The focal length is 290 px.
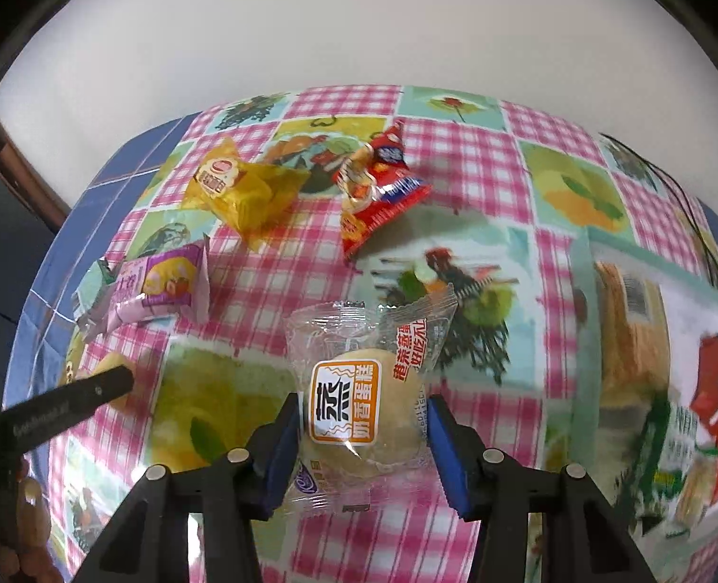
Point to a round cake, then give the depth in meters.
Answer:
(361,411), 0.094 meters

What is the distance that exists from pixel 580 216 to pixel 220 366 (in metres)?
0.295

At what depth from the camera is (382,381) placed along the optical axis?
0.098m

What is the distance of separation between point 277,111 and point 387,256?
252 millimetres

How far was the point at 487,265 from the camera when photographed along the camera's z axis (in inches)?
7.01

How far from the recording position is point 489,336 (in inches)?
6.16

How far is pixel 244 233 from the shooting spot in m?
0.192

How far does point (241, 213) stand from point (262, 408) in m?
0.125

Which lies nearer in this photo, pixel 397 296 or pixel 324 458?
pixel 324 458

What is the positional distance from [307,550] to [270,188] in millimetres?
224

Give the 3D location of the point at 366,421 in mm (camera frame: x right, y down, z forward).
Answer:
(3, 45, 93)

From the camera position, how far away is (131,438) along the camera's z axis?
0.472ft

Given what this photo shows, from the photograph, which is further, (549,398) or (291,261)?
(291,261)

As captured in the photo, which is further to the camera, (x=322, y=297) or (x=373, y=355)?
(x=322, y=297)

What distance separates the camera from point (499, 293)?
0.553 feet

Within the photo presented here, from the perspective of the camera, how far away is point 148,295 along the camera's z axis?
157 mm

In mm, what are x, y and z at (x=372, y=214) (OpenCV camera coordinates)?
(8, -44, 162)

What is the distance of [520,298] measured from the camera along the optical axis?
0.165m
